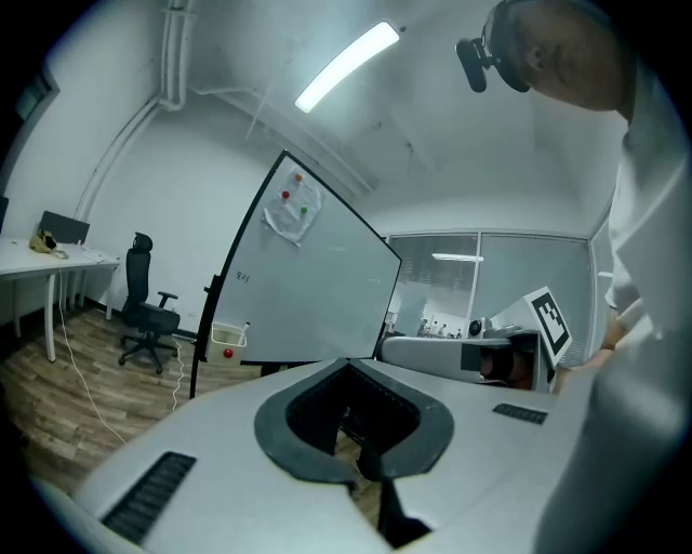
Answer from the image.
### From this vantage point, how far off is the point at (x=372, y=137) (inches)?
80.7

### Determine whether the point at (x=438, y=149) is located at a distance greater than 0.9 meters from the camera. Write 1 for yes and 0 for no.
1

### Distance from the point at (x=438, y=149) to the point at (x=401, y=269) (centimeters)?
190.1

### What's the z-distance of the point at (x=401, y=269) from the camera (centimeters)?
214.1

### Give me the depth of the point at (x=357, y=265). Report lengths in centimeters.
100.2

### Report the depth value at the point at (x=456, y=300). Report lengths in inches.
61.8

